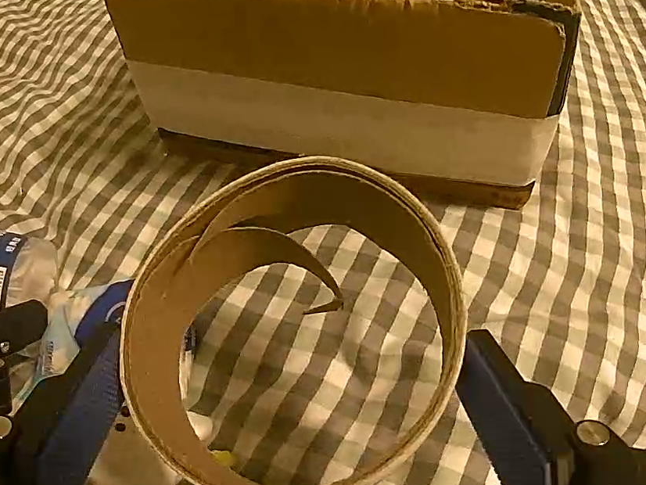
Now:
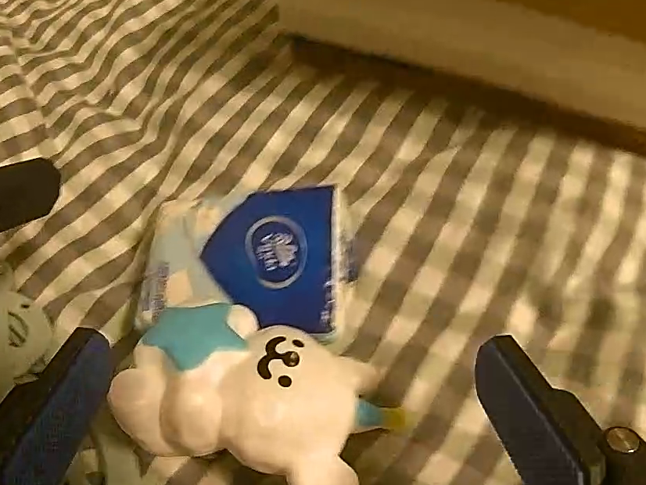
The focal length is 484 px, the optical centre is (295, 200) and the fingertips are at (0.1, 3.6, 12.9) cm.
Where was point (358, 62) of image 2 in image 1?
[216, 153]
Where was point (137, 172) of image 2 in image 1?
[40, 267]
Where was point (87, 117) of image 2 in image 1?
[1, 219]
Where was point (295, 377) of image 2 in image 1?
[128, 424]
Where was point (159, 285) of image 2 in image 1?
[47, 360]
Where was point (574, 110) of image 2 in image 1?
[408, 173]
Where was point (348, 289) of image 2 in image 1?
[188, 357]
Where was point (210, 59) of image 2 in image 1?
[98, 159]
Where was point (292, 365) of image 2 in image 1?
[126, 415]
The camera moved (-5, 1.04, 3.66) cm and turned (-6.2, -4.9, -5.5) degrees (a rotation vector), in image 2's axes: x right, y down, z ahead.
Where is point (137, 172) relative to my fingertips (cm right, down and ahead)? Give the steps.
Match in image 1: (40, 267)
Lens distortion: too large to triangulate
Depth ≈ 22.6 cm
Right of the camera ≈ -7.7 cm
Down from the camera ≈ -1.4 cm
From the fingertips = (right, down, depth) - fingertips = (-7.7, -1.4, 22.6) - (0.1, 3.6, 12.9) = (-7.8, -5.0, 9.7) cm
Between the fingers? no
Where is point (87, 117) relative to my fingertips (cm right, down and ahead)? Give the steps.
Match in image 1: (1, 219)
Lens distortion: too large to triangulate
Depth ≈ 24.2 cm
Right of the camera ≈ -11.2 cm
Down from the camera ≈ -4.5 cm
From the fingertips = (right, down, depth) - fingertips = (-11.2, -4.5, 24.2) - (0.1, 3.6, 12.9) = (-11.3, -8.1, 11.3) cm
Between the fingers? no
